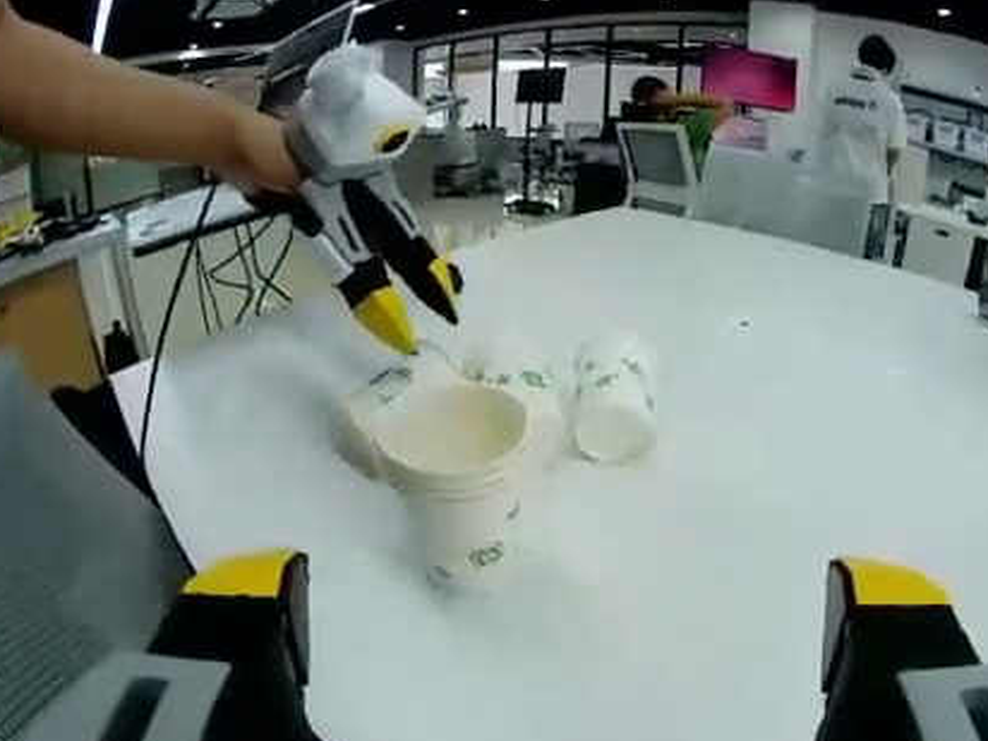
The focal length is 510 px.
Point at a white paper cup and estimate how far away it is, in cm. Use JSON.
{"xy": [612, 423], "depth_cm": 34.5}
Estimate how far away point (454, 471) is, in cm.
20.2
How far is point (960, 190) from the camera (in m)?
3.654
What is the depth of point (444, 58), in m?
5.276
